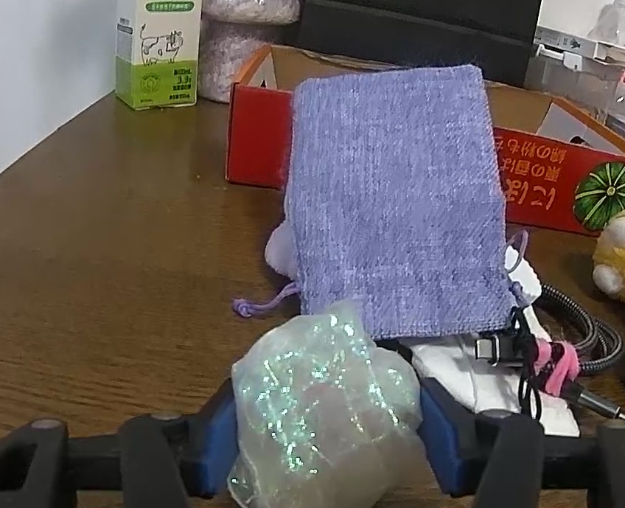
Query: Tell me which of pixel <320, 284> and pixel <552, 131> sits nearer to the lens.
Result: Going with pixel <320, 284>.
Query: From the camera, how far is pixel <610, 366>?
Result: That's 22.5cm.
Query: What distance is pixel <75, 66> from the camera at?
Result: It's roughly 66.6cm from the lens.
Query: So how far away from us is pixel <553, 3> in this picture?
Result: Its depth is about 61.8cm.
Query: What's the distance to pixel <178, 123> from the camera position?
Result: Its depth is about 50.0cm.
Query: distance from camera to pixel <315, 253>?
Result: That's 23.6cm.
